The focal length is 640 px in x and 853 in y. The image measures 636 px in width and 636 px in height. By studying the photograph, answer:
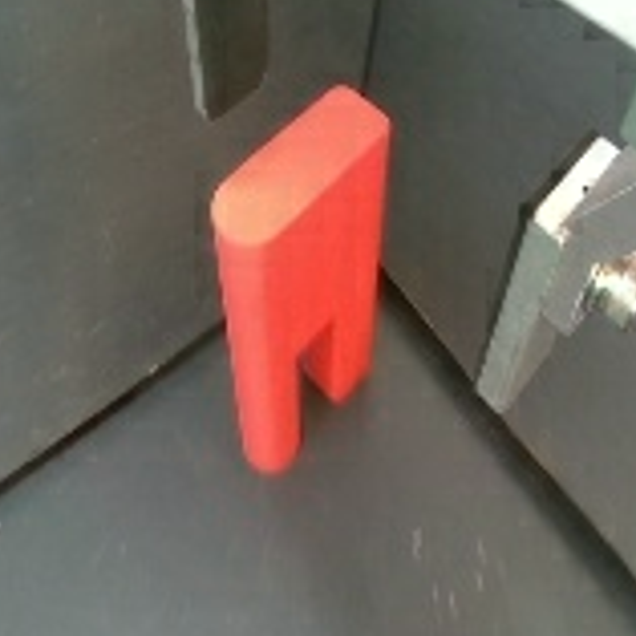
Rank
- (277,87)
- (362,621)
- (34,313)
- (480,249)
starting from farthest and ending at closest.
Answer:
(277,87) > (480,249) > (34,313) > (362,621)

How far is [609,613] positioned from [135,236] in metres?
0.21

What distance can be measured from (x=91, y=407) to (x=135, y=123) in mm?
90

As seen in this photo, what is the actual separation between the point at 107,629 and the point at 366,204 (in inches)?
5.79

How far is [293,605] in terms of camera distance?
0.23 m

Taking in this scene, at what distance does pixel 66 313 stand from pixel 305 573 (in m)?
0.12

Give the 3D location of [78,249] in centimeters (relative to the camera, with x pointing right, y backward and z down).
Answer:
(-9.6, -25.5, -2.1)

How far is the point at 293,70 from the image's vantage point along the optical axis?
0.29m

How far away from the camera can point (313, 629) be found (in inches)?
8.92

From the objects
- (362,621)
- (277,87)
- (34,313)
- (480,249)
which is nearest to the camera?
(362,621)

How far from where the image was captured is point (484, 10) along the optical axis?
0.919 feet

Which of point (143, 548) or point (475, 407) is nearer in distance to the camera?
point (143, 548)

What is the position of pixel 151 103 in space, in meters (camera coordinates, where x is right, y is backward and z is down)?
(-0.069, -0.265, -0.067)

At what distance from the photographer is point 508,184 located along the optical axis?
0.868 ft

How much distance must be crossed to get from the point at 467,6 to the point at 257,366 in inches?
6.41

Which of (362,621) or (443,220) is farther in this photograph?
(443,220)

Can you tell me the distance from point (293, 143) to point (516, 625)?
0.492 feet

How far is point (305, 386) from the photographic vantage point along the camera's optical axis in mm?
277

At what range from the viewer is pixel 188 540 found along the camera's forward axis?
9.56 inches

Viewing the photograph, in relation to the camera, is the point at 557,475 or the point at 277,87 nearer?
the point at 557,475

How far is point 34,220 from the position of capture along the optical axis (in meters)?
0.25

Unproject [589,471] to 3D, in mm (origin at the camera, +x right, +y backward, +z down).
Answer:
(101, -236, 43)

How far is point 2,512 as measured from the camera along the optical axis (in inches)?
9.77
